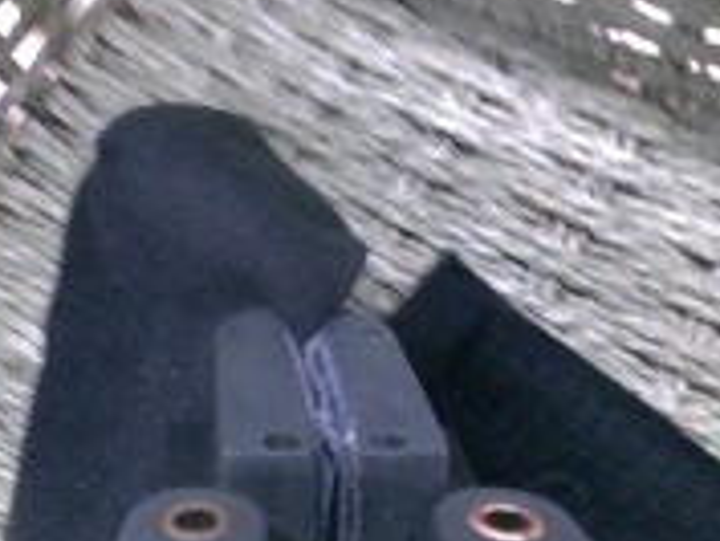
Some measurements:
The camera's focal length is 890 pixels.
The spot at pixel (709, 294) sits 15.9 cm from the camera.
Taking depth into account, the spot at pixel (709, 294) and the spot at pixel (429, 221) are 4.8 cm apart.
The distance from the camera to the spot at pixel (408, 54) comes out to 17.8 cm.
